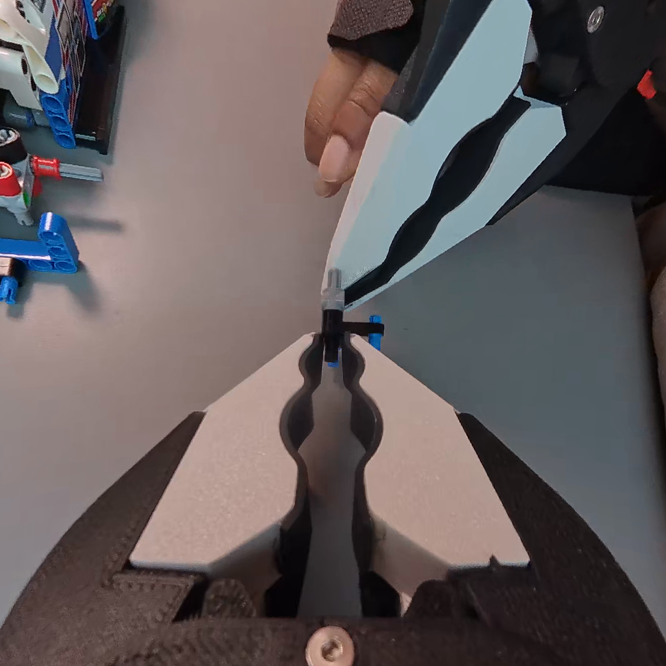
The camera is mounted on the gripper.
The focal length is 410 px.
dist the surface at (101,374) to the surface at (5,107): 11.8 cm
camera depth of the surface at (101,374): 14.4 cm
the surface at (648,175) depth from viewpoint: 29.9 cm
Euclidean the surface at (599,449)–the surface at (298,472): 18.0 cm
